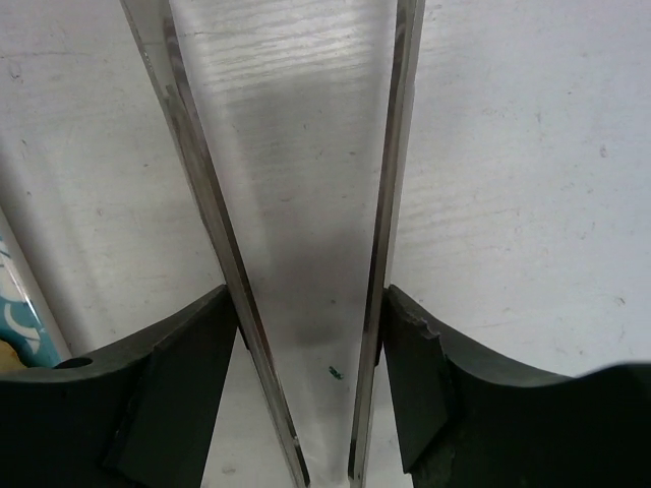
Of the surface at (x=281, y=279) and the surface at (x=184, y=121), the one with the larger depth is the surface at (x=281, y=279).
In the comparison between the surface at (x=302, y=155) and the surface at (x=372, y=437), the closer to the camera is the surface at (x=302, y=155).
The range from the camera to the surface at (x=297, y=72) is 5.1 inches.
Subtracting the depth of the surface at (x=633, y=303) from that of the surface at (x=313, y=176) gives -1.0 inches.
